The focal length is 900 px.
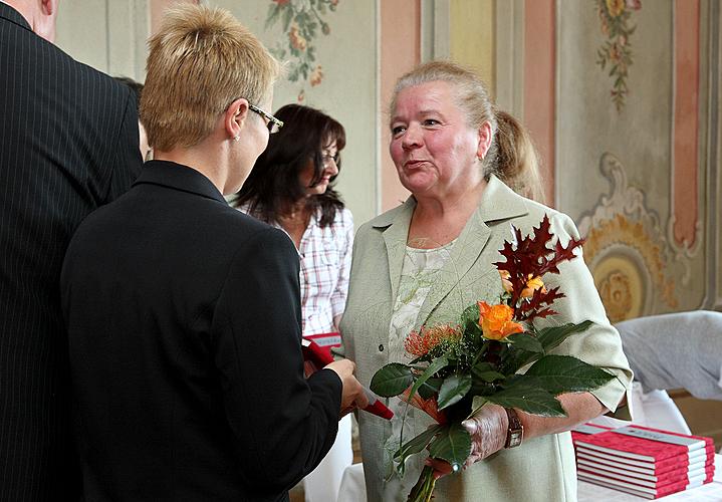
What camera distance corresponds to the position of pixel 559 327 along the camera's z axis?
5.38 feet

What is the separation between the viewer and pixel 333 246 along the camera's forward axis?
3869 mm

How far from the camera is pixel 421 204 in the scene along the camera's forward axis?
2.14 meters

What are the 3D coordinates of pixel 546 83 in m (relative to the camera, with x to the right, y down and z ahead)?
(1.11, -0.99, 5.35)

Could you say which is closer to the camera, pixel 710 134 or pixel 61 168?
pixel 61 168

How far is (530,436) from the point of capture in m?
1.75

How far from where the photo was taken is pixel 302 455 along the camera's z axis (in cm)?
135

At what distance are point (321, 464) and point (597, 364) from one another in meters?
1.46

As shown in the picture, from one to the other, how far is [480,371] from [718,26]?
5.53 metres

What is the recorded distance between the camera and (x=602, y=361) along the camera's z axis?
1800mm

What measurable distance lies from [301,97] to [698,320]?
6.82 ft

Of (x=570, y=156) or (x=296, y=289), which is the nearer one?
(x=296, y=289)

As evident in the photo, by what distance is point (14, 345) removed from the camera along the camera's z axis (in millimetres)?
1489

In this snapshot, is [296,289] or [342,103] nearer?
[296,289]

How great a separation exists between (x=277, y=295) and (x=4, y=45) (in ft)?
2.12

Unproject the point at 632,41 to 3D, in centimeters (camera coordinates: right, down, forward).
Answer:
(175, -135, 580)

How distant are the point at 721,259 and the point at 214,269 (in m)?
5.86

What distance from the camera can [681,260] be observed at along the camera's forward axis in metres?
6.19

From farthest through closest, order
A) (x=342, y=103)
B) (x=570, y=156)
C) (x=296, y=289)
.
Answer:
(x=570, y=156) > (x=342, y=103) > (x=296, y=289)

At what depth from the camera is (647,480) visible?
240cm

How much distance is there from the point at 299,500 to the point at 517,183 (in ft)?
6.78

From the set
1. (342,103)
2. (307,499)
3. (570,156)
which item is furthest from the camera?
(570,156)

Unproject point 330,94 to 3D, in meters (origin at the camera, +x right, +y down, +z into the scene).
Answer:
(-0.15, -0.78, 4.48)
